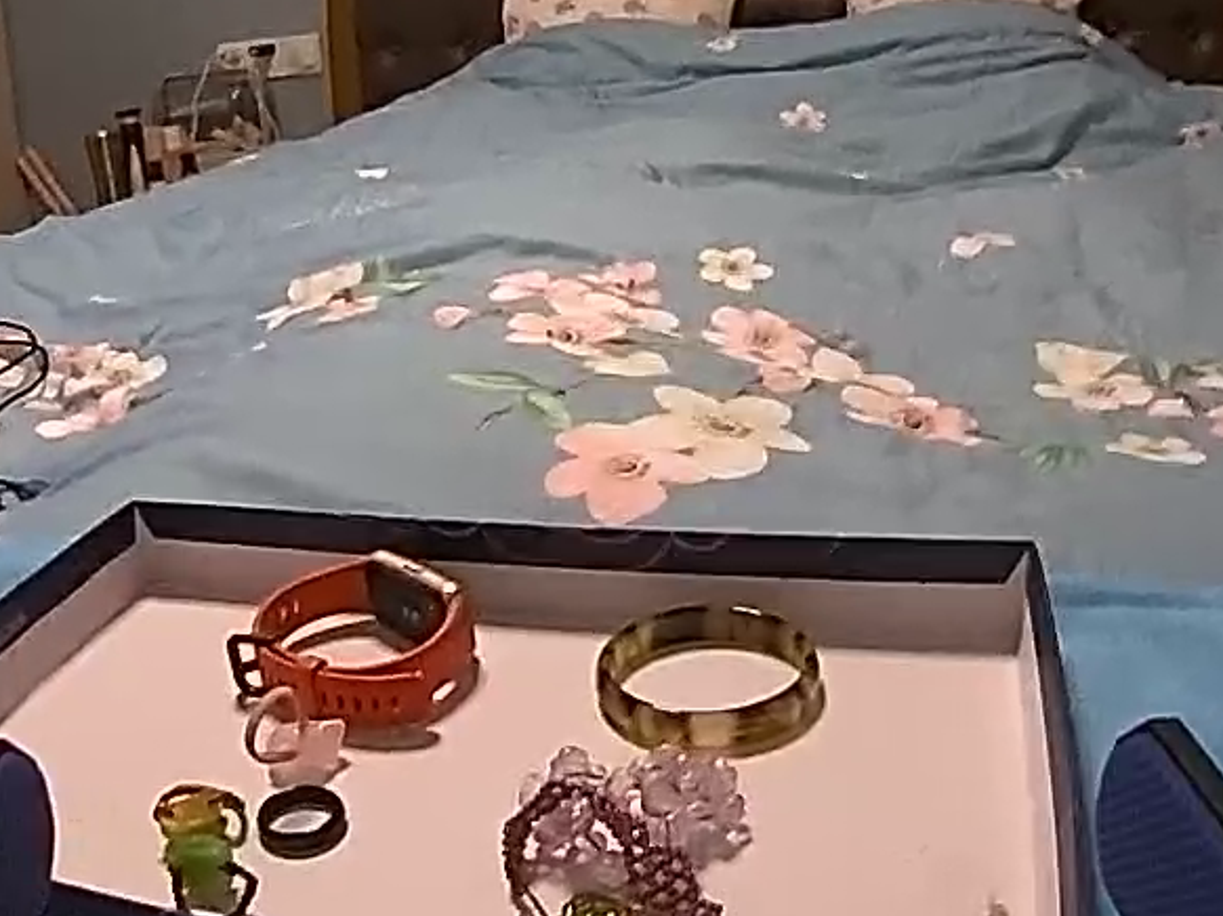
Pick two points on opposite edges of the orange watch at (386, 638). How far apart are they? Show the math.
Real span ≈ 7.1 cm
Endpoints: (230, 638), (473, 638)
Span in the image = 473 - 230 = 243 px
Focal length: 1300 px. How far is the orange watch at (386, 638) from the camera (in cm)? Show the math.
Distance from the camera = focal length · real span / span in the image = 1300 · 7.1 / 243 = 38.0 cm
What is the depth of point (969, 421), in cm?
75.2
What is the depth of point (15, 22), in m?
2.857
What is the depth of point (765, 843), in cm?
29.1
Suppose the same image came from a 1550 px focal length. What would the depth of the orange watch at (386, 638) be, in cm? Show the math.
Distance from the camera = focal length · real span / span in the image = 1550 · 7.1 / 243 = 45.3 cm
